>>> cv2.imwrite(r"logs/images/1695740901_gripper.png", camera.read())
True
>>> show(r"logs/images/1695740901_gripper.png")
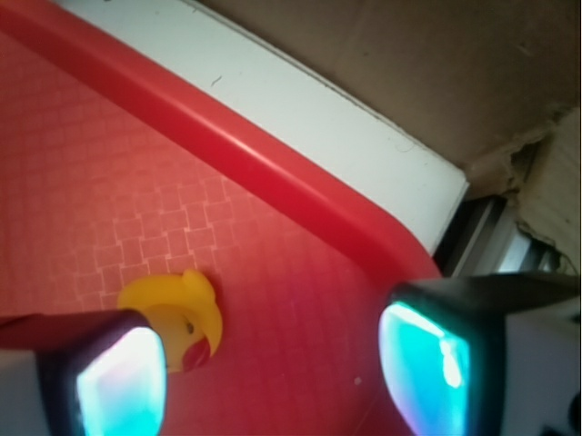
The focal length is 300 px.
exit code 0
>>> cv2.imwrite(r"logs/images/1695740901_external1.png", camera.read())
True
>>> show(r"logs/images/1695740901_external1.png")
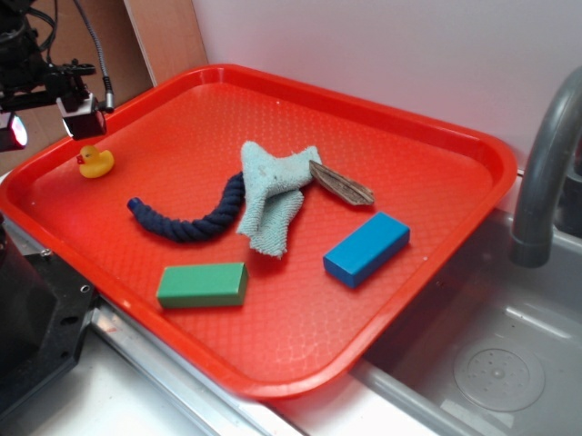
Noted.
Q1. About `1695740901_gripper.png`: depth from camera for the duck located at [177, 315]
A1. 9.0 cm

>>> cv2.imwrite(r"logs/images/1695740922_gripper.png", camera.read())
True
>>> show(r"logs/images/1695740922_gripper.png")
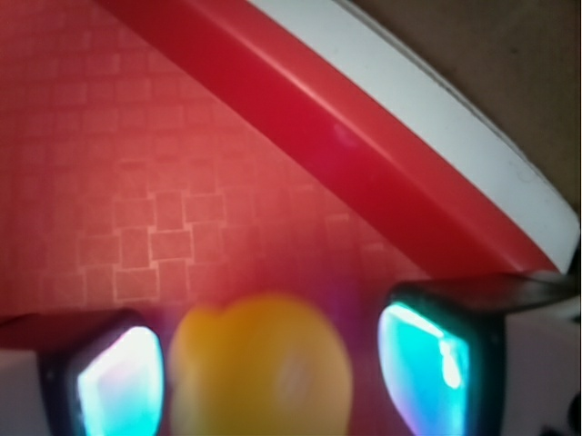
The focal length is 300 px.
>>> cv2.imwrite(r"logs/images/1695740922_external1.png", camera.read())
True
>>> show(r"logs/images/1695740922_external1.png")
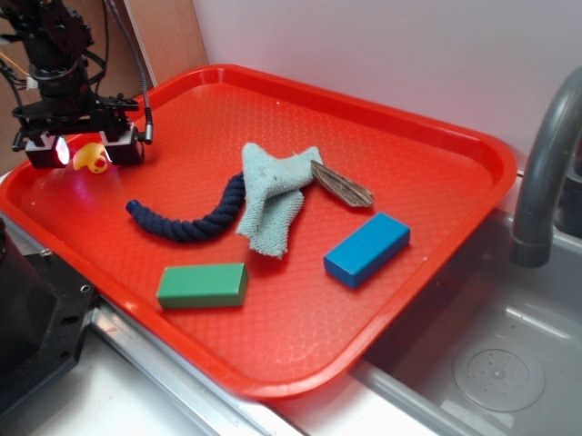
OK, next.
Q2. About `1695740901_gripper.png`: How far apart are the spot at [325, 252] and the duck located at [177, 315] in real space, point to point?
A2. 5.9 cm

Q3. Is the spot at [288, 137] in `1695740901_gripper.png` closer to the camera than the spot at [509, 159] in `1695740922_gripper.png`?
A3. nope

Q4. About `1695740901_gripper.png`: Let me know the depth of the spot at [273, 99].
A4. 13.2 cm

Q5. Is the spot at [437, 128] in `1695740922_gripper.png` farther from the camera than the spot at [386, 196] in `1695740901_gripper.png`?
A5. nope

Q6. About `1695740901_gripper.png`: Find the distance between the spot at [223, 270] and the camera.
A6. 11.4 cm

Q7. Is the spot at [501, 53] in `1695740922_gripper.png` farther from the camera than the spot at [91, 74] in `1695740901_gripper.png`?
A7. nope

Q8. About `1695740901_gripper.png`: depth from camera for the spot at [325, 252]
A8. 11.8 cm

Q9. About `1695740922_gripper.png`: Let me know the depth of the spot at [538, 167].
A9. 10.1 cm

